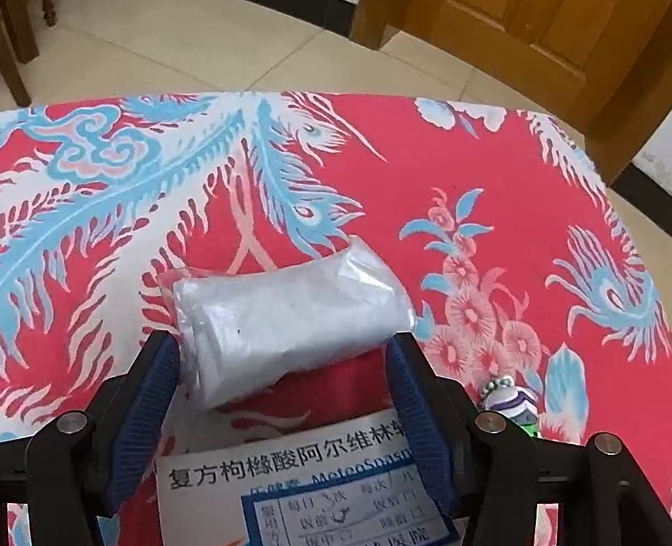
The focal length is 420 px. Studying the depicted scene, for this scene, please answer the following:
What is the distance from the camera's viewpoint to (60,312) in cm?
12.5

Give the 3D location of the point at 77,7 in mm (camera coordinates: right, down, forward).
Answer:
(-922, -952, 1085)

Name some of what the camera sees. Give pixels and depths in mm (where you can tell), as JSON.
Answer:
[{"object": "clear plastic packet", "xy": [289, 323]}, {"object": "medicine box", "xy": [296, 534], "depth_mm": 86}]

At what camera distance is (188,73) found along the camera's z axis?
3.311 feet

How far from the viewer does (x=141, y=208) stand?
0.15 m

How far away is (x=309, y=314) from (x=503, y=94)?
1.41 metres

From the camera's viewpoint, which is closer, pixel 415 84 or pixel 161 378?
pixel 161 378

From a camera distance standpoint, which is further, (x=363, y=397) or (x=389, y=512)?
(x=363, y=397)

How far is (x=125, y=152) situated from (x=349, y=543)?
170 mm

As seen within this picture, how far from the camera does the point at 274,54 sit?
111.1 cm

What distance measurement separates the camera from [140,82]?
96.3 cm

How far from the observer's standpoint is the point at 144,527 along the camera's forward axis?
101 millimetres

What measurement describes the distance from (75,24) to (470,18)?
1.35 meters

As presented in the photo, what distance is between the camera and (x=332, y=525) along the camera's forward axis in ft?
0.29

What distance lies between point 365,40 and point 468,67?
37.9cm

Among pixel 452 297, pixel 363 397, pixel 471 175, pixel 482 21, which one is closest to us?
pixel 363 397

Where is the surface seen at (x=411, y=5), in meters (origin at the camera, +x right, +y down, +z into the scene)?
(0.285, -0.900, 1.214)

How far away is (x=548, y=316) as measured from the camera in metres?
0.17
